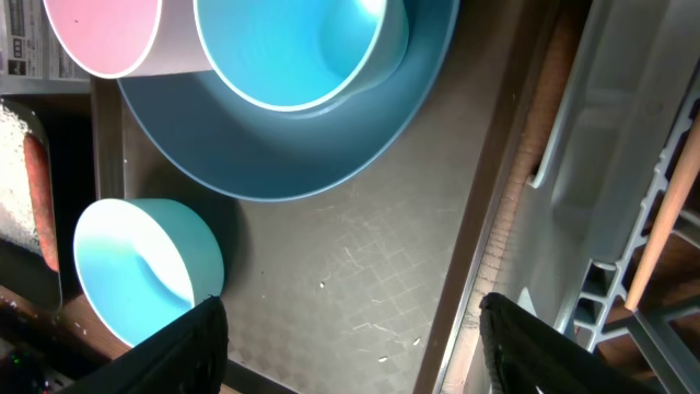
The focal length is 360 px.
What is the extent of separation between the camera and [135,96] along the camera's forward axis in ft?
0.69

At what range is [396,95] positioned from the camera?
0.18 m

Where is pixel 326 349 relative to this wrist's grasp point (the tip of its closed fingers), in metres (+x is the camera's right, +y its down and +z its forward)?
(-0.015, 0.078, 0.165)

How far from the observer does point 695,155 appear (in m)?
0.14

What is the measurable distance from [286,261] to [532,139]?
0.17 m

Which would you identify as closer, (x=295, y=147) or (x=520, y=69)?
(x=520, y=69)

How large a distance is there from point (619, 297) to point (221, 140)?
23.4cm

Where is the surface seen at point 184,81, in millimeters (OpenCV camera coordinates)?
(-107, -75, 232)

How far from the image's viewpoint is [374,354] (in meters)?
0.24

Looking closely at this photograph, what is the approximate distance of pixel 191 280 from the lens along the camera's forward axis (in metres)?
0.23

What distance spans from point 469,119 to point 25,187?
42.2 cm

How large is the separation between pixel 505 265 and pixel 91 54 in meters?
0.24

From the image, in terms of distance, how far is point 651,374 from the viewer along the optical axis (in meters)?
0.18

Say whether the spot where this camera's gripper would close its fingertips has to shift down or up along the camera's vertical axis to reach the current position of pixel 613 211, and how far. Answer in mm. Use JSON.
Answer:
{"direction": "up", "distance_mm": 31}

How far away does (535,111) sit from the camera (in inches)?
6.97

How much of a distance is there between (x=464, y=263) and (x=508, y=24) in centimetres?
12.9

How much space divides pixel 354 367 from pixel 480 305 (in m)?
0.10

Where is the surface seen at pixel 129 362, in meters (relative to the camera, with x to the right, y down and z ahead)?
(-0.038, 0.029, 0.062)

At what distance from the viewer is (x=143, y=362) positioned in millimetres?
62

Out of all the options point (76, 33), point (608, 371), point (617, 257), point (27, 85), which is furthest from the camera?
point (27, 85)

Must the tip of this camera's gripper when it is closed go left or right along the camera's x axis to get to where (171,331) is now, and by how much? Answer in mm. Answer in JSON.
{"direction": "left", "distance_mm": 36}

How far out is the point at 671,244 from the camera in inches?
6.62

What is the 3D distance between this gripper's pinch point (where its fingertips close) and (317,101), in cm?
7.5

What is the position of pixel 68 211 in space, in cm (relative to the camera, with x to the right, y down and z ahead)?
(-23.0, 1.4, 29.1)

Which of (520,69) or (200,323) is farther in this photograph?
(520,69)

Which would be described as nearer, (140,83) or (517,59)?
(517,59)

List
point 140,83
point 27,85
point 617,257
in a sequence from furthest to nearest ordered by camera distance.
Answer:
1. point 27,85
2. point 140,83
3. point 617,257
